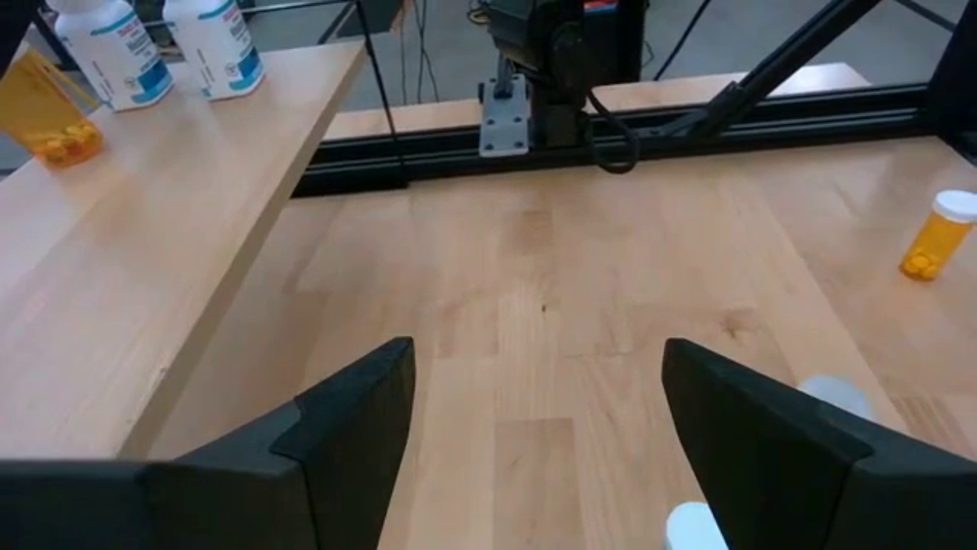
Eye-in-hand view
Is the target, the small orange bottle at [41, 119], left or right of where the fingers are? Left, I think.
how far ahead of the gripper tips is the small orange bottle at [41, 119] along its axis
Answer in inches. About 8.2 in along the axis.
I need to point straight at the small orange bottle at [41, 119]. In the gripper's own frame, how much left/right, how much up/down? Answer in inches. It's 11.0 in to the left and 1.8 in up in the gripper's frame.
